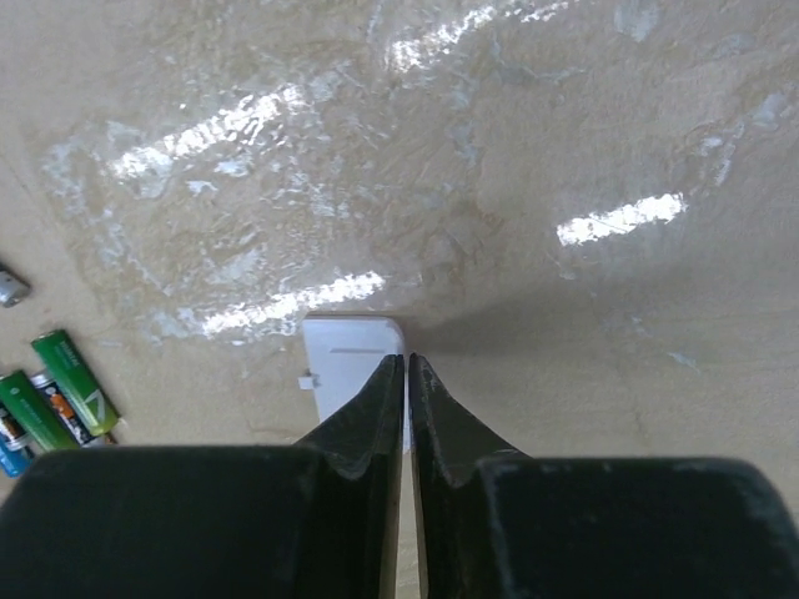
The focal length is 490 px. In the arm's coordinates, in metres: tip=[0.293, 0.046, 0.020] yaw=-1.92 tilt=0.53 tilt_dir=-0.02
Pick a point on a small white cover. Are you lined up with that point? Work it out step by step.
Small white cover: at (350, 362)
Going straight down, the gripper lands at: (411, 349)
Offset right in the picture ≈ -0.020 m
Offset up in the picture ≈ -0.006 m
Picture right, in the arm's axes = (cos(yaw), sin(yaw)) = (cos(-1.92), sin(-1.92)) = (-0.342, -0.940)
Picture up, in the arm's axes = (-sin(yaw), cos(yaw)) = (0.940, -0.342)
Move = offset right · picture right + offset up · picture up = -0.020 · (-0.342, -0.940) + (-0.006) · (0.940, -0.342) = (0.001, 0.021) m
New position = tip + move = (0.293, 0.046) + (0.001, 0.021) = (0.294, 0.067) m
Length of the move = √(0.001² + 0.021²) = 0.021 m
Lined up (within 0.02 m)? 0.021 ≥ 0.02, so no
